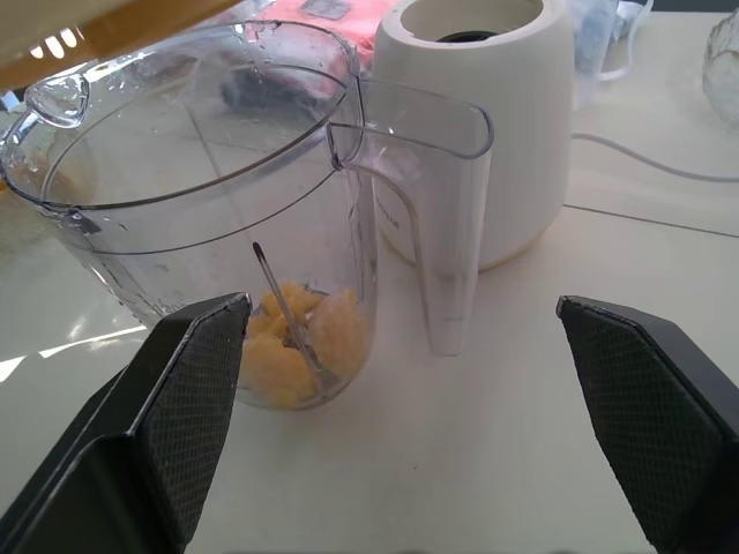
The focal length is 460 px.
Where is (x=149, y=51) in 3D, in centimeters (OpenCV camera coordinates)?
(-9.0, -9.4, 19.3)

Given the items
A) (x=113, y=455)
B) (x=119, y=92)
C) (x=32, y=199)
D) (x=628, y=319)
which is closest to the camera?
(x=113, y=455)

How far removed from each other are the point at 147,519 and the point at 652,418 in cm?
7.4

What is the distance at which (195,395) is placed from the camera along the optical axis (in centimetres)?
7.1

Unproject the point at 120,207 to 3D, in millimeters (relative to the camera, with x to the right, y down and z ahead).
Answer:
(-64, -18, 121)

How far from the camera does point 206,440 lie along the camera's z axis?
73 millimetres

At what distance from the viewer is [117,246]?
5.27 inches

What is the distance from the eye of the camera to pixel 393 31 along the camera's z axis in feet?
0.800

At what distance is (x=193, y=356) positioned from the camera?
71 millimetres

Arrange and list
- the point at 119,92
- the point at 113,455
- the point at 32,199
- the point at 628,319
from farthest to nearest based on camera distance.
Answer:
the point at 119,92 → the point at 32,199 → the point at 628,319 → the point at 113,455

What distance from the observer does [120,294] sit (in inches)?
6.40

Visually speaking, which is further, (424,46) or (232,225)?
(424,46)

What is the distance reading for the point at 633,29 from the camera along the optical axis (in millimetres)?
435

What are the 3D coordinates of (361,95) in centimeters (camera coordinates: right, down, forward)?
(0.0, -6.0, 15.5)

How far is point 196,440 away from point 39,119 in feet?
0.509

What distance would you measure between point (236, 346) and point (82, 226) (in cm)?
7.1

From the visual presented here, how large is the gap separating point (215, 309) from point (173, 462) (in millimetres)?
29

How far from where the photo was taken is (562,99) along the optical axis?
10.41 inches

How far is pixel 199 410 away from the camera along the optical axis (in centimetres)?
7.1

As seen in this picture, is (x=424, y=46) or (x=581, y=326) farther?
(x=424, y=46)

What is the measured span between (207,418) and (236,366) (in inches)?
0.68

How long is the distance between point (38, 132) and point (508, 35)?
20.7 cm

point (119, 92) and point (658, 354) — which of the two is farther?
point (119, 92)
